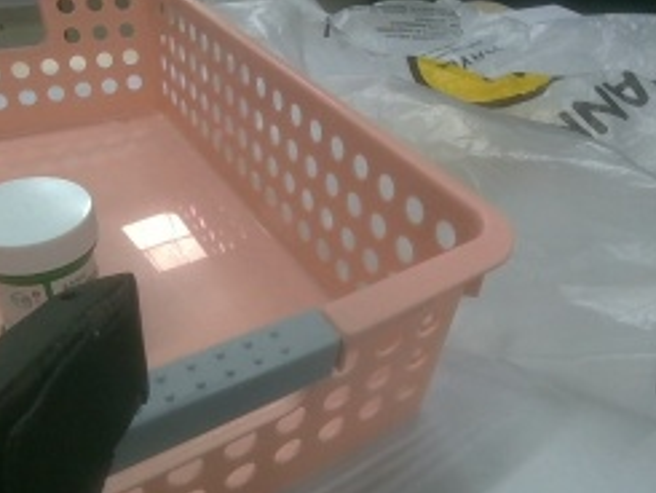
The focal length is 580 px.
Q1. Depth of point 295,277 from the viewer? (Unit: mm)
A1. about 262mm

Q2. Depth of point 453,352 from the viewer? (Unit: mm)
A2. about 234mm

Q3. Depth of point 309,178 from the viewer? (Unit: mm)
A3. about 239mm

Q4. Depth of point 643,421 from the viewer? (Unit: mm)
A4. about 213mm

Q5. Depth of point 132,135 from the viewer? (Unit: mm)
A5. about 350mm

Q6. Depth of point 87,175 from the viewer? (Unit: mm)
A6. about 314mm

